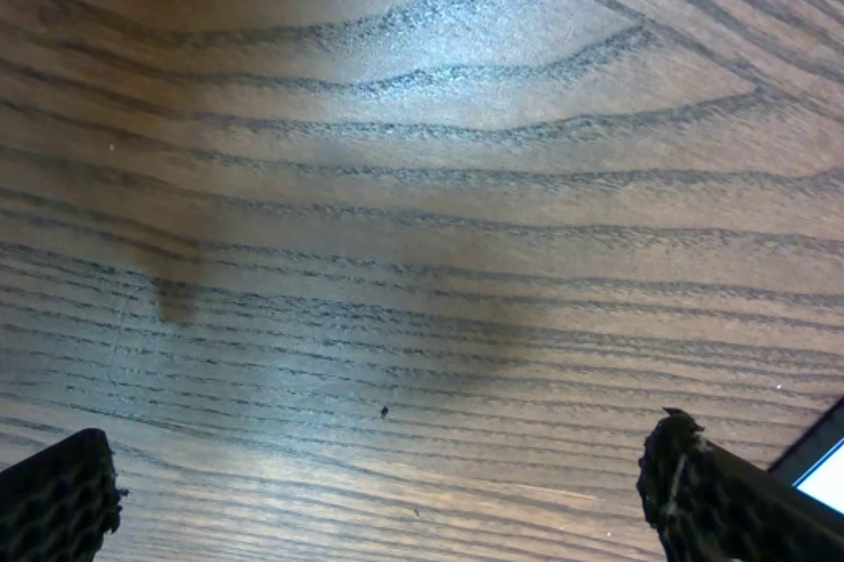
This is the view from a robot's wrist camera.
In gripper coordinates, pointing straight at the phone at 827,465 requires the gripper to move down.
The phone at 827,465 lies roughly 6.4 in from the fingertips.
